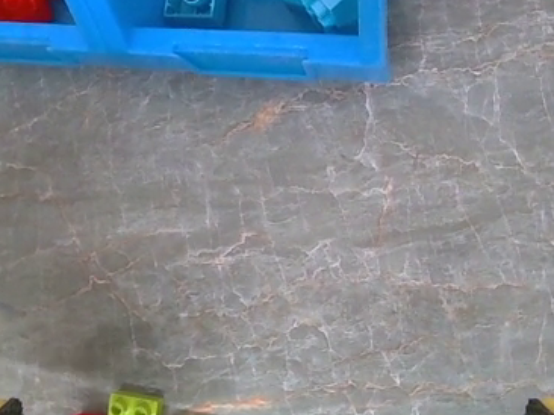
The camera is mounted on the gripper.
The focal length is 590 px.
How much further from the lens than the point at column 491, row 31 is the point at column 133, row 149? Tell me briefly.
Answer:
About 51 mm.
How much further from the lens than the point at column 479, row 408 is the point at column 59, row 208? Tell me briefly.
Answer:
About 77 mm.
Depth estimate for the point at column 368, row 152, please. Tell me briefly.
Answer:
About 339 mm.
From where this photo was taken, how far away is the point at column 153, row 234? Tell me briefly.
Answer:
Maybe 370 mm.
Does the gap between the lens and the point at column 247, row 291 exceed 790 mm?
Answer:
no
Estimate, in the real 3D scene, the distance from the point at column 247, row 291 to the point at column 133, row 149. Tell me briefly.
Answer:
That's roughly 118 mm.
